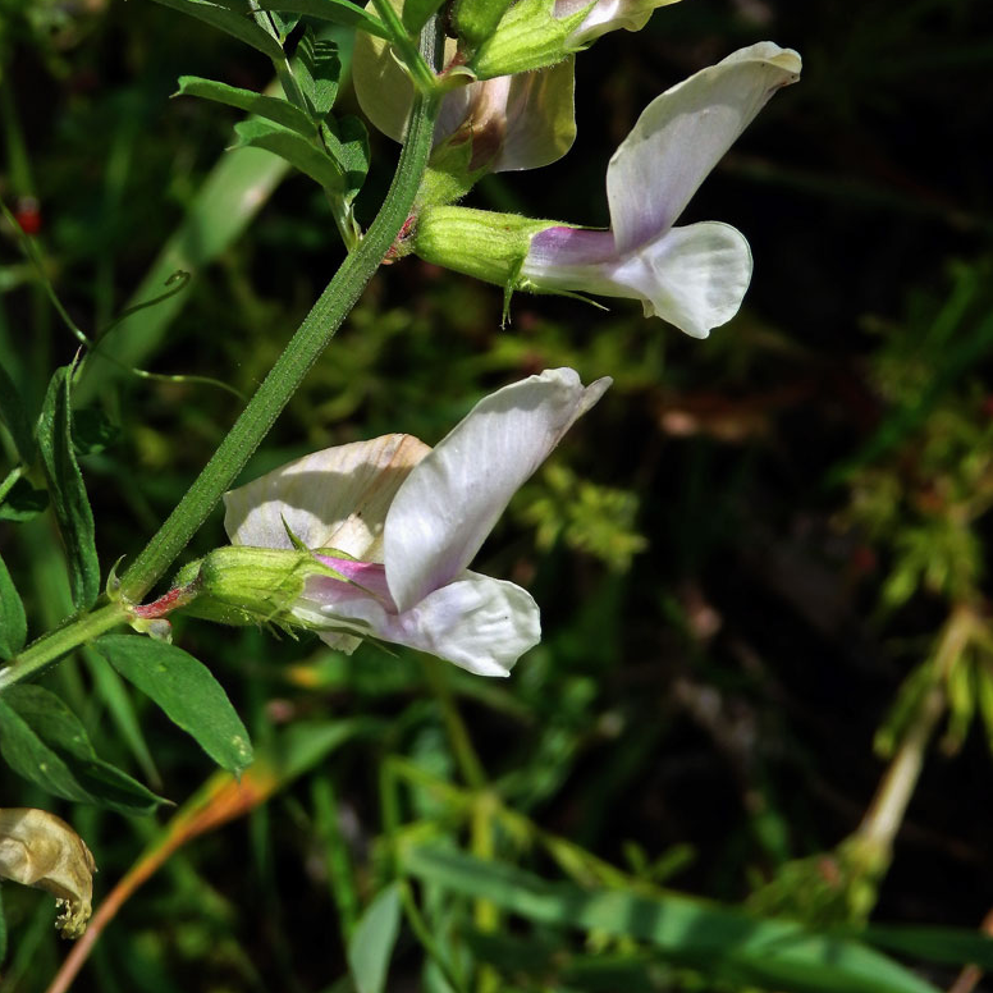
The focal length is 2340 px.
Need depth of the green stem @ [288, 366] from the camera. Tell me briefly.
Depth: 132 millimeters.
